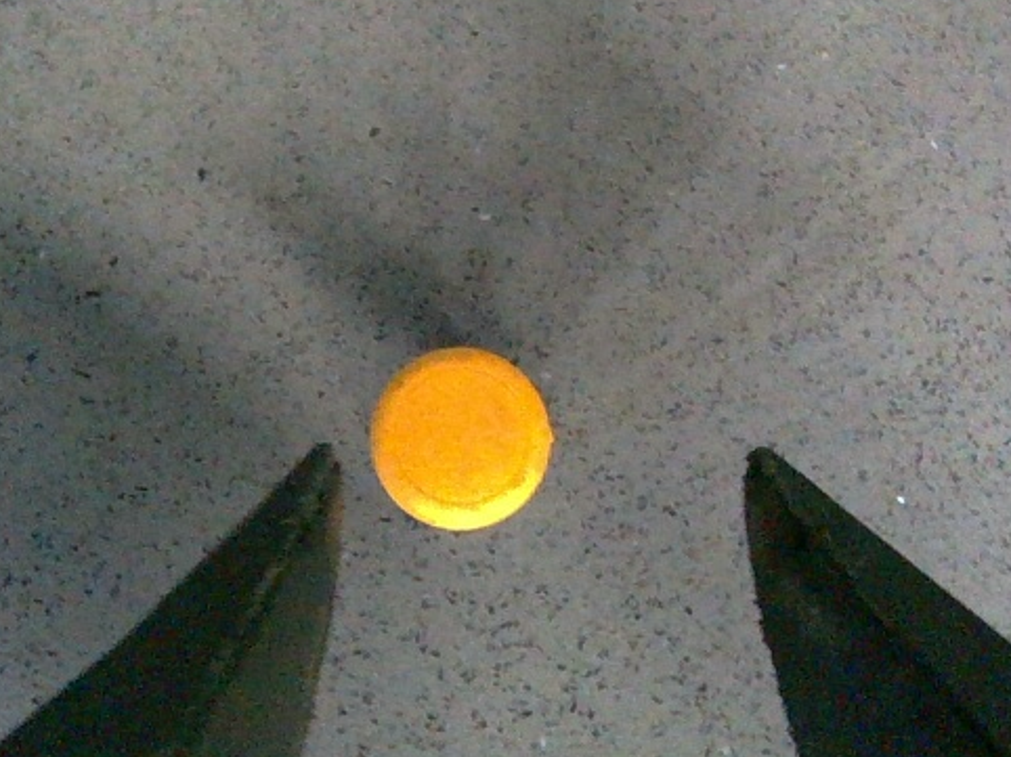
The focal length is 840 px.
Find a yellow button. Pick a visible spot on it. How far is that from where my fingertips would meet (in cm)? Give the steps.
Where the fingertips would meet: at (544, 472), depth ≈ 10.0 cm
Yellow button: at (462, 433), depth ≈ 17.8 cm
Forward = object depth − fingertip depth = 17.8 − 10.0 = 7.8 cm
Right of the fingertips ≈ -1.1 cm
Down from the fingertips ≈ 0.9 cm
Total distance = √(forward² + right² + down²) = √(7.8² + (-1.1)² + 0.9²) = 7.9 cm
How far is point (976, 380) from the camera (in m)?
0.265
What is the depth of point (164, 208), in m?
0.268
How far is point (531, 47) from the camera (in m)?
0.293
